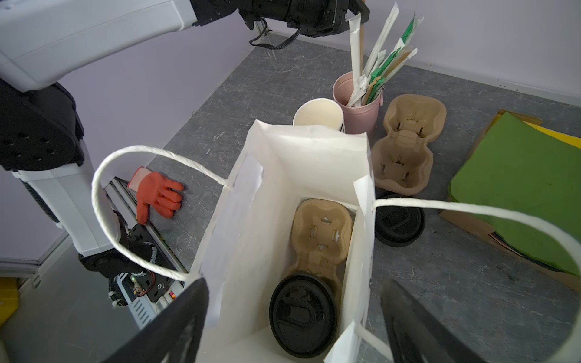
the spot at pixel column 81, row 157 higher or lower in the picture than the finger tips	higher
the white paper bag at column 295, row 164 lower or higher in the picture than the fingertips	higher
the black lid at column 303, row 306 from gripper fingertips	20 cm
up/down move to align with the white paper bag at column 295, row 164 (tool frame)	2 cm down
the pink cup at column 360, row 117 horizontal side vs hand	right
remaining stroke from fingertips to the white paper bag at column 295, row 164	18 cm
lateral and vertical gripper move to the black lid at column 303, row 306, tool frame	1 cm right, then 17 cm down
